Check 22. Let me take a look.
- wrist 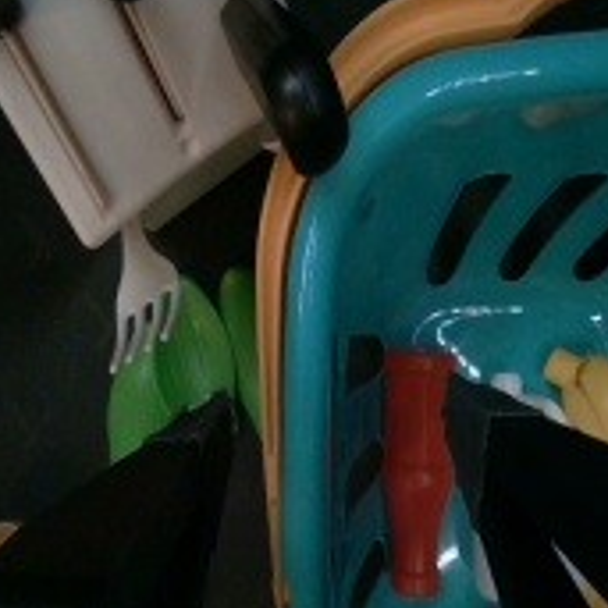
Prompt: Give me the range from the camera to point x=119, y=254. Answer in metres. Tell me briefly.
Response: Measured from the camera, point x=119, y=254 is 0.249 meters away.

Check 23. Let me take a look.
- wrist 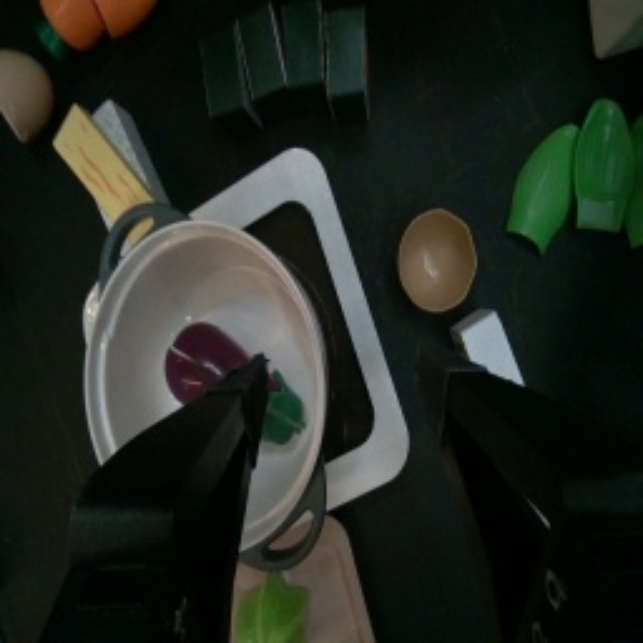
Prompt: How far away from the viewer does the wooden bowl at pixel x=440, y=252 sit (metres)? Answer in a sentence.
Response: The distance between the lens and the wooden bowl at pixel x=440, y=252 is 0.216 meters.

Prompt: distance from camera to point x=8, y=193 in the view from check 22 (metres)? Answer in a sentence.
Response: Point x=8, y=193 in the view from check 22 sits 0.253 meters from the camera.

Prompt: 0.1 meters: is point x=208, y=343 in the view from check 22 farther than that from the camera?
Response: Yep.

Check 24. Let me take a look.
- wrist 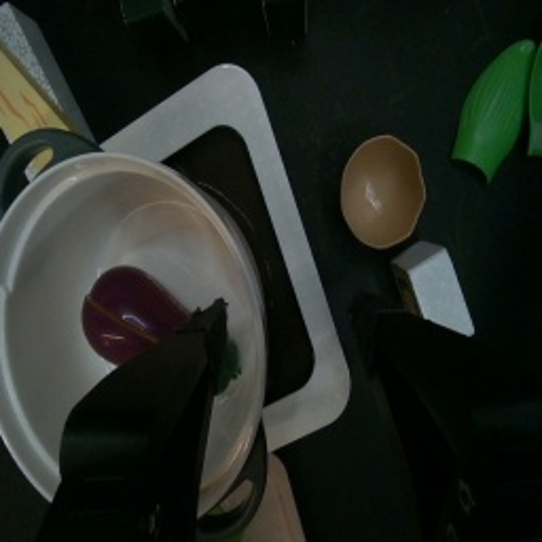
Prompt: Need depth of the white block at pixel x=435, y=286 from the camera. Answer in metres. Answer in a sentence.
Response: The white block at pixel x=435, y=286 is at a depth of 0.161 meters.

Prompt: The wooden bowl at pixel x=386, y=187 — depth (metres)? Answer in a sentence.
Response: From the viewpoint of this photo, the wooden bowl at pixel x=386, y=187 is 0.177 meters away.

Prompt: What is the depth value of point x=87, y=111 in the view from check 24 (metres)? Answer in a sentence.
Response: Point x=87, y=111 in the view from check 24 lies at roughly 0.196 meters from the camera.

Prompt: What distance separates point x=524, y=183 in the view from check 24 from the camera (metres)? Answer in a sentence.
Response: The distance from the camera to point x=524, y=183 in the view from check 24 is 0.184 meters.

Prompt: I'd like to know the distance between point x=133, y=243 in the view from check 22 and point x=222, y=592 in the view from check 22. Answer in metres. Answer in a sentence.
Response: The estimated distance from point x=222, y=592 in the view from check 22 to point x=133, y=243 in the view from check 22 is 0.121 meters.

